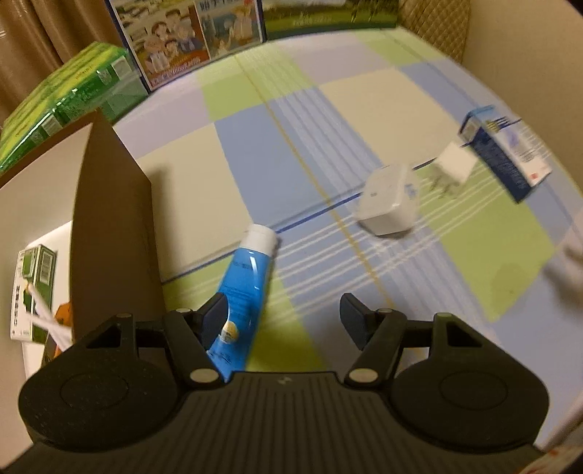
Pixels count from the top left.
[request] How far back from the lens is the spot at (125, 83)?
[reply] 0.310 metres.
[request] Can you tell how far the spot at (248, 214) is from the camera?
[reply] 0.253 metres.
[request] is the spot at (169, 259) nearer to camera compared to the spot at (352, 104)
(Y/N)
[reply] Y.
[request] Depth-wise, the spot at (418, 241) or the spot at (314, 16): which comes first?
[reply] The spot at (418, 241).
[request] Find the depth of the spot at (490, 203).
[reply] 0.235 metres.
